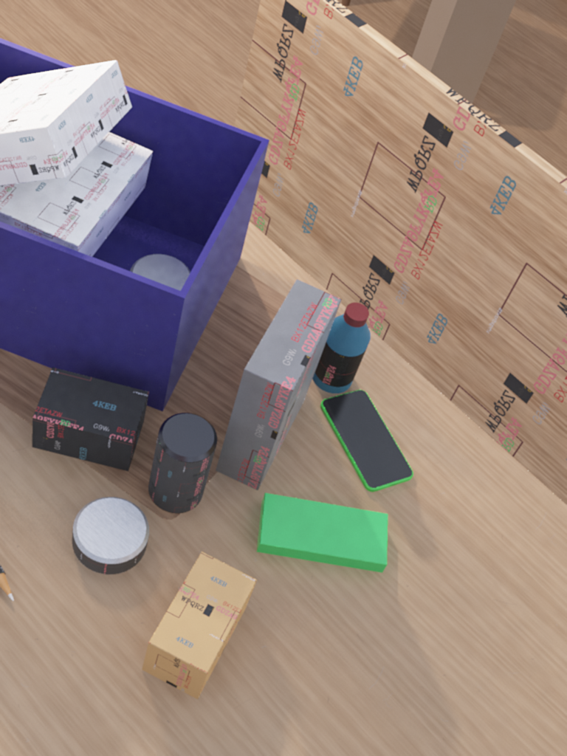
Quick one: depth of the can at [110, 535]? No need to be exact.
=> 1.2 m.
What distance separates point [467, 471] from the camera? No need to be exact.
=> 1.4 m.
How far off is point [163, 229] from point [467, 471]? No need to be exact.
=> 0.5 m.
Which is farther from the spot the photo was taken from, point [119, 130] or point [190, 676]?
=> Point [119, 130].
How far is the can at [110, 535] away from point [190, 676]? No need to be exact.
=> 0.2 m.
Work out how far point [197, 332] is from the box at [322, 532]. No need to be exact.
=> 0.3 m.
Estimate how far from the lens point [163, 229] is. No need to be exact.
=> 1.5 m.
Compute the depth of the box at [322, 532] in camera coordinates. No need to be exact.
=> 1.3 m.
